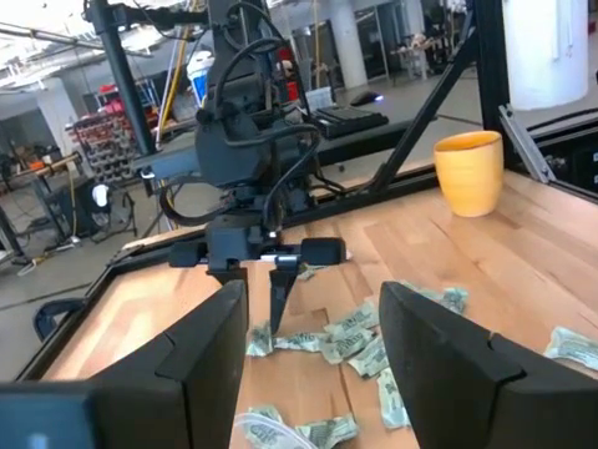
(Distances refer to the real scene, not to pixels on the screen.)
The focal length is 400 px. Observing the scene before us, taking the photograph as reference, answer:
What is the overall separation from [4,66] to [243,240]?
175.13 inches

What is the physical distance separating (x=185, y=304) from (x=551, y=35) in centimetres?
276.8

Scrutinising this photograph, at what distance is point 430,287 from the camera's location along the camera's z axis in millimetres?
445

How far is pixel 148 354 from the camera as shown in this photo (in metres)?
0.064

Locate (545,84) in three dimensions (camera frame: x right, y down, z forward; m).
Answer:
(1.494, -0.853, 2.530)

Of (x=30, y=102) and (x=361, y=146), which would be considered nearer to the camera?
(x=361, y=146)

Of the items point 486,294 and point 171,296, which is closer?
point 486,294

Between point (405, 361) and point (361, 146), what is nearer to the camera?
point (405, 361)

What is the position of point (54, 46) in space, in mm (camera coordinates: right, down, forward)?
(-2330, -1689, 3701)

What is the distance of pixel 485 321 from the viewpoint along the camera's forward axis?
1.227 ft

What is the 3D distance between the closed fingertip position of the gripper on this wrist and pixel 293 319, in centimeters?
35.6

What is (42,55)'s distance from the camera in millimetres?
3682

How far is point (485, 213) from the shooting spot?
0.561m

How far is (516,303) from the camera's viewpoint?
0.385 m

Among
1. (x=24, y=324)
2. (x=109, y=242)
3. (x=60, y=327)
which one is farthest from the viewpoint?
(x=109, y=242)

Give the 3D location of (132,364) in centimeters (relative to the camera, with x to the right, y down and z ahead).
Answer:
(-2.6, 2.2, 6.1)

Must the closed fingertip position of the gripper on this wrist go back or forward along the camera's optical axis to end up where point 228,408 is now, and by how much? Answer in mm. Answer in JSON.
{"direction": "back", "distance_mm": 27}

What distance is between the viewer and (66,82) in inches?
150.33

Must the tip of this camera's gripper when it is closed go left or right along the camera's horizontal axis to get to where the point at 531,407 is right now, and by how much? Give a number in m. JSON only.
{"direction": "right", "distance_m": 0.026}

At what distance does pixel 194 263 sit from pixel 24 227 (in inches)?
159.03

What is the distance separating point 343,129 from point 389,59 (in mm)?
3483

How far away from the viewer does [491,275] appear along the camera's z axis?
43.6 centimetres

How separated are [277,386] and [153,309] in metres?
0.262

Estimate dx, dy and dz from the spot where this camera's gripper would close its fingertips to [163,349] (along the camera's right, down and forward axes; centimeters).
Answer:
(-2.7, 0.1, -4.4)

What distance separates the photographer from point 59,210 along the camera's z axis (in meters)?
3.480

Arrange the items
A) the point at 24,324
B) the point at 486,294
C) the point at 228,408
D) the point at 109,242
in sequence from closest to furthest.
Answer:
the point at 228,408
the point at 486,294
the point at 24,324
the point at 109,242

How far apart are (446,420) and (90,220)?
3.927 meters
